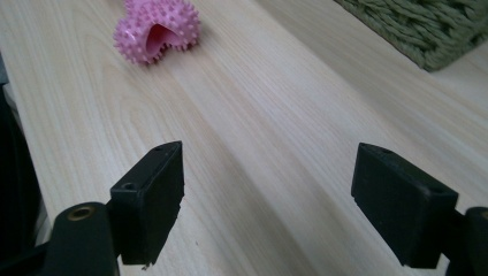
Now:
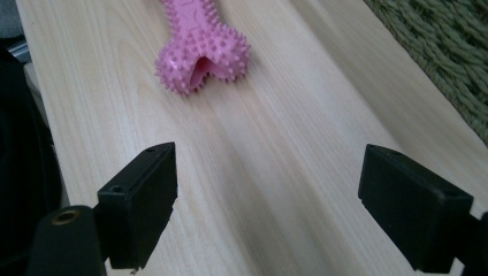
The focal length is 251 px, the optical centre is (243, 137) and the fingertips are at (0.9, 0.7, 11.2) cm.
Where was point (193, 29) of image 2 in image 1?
[146, 3]
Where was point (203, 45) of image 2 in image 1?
[154, 13]
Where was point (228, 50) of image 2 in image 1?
[176, 13]
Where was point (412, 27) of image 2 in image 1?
out of view
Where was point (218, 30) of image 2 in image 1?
[167, 1]
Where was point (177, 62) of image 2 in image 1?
[132, 29]
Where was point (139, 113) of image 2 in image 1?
[104, 88]
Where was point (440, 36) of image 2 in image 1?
out of view
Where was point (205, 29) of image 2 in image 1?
[155, 1]
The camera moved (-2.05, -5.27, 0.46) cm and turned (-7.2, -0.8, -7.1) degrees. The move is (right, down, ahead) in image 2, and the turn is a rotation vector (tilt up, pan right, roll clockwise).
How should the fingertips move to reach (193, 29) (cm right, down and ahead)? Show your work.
Same point in image 1: (146, 3)
Lens distortion: small
Without the rotation = (146, 3) rotated by (7.2, 0.8, 7.1) degrees = (163, -52)
Shift in y = -52 − 29 = -81 px
Pixels from centre = -52 − 137 = -189 px
Depth = (focal length × move down − pixels from centre × move ahead) ÷ shift = (251 × (-5.27) − (-189) × 0.46) ÷ (-81) = (-1322.77 − (-86.94)) ÷ (-81) = -1235.83 ÷ (-81) = 15.3 cm
Right of the camera = (x − centre x) × depth ÷ focal length = (193 − 243) × 15.3 ÷ 251 = -3.0 cm
Down from the camera = (y − centre y) × depth ÷ focal length = (29 − 137) × 15.3 ÷ 251 = -6.6 cm
Offset = (right, down, depth) − fingertips = (-3.0, -6.6, 15.3) − (0.9, 0.7, 11.2) = (-3.9, -7.3, 4.1) cm
Is that point where the fingertips would close? no
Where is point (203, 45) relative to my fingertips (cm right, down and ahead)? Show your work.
Same point in image 1: (154, 13)
Lens distortion: small
Without the rotation = (154, 13) rotated by (7.2, 0.8, 7.1) degrees = (170, -39)
Shift in y = -39 − 45 = -84 px
Pixels from centre = -39 − 137 = -176 px
Depth = (focal length × move down − pixels from centre × move ahead) ÷ shift = (251 × (-5.27) − (-176) × 0.46) ÷ (-84) = (-1322.77 − (-80.96)) ÷ (-84) = -1241.81 ÷ (-84) = 14.8 cm
Right of the camera = (x − centre x) × depth ÷ focal length = (203 − 243) × 14.8 ÷ 251 = -2.4 cm
Down from the camera = (y − centre y) × depth ÷ focal length = (45 − 137) × 14.8 ÷ 251 = -5.4 cm
Offset = (right, down, depth) − fingertips = (-2.4, -5.4, 14.8) − (0.9, 0.7, 11.2) = (-3.3, -6.1, 3.6) cm
Is that point where the fingertips would close? no
